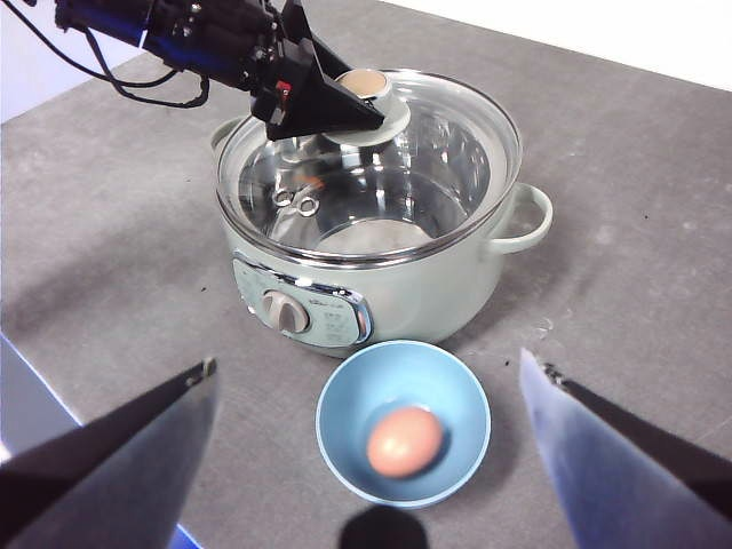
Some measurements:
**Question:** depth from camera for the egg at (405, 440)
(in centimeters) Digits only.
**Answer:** 35.7

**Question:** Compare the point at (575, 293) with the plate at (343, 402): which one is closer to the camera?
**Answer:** plate at (343, 402)

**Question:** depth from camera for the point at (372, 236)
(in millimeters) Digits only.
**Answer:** 517

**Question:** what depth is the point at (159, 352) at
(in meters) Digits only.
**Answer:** 0.462

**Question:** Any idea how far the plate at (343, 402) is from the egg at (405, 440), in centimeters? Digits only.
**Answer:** 5.6

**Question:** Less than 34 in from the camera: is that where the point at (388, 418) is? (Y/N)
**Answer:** Y

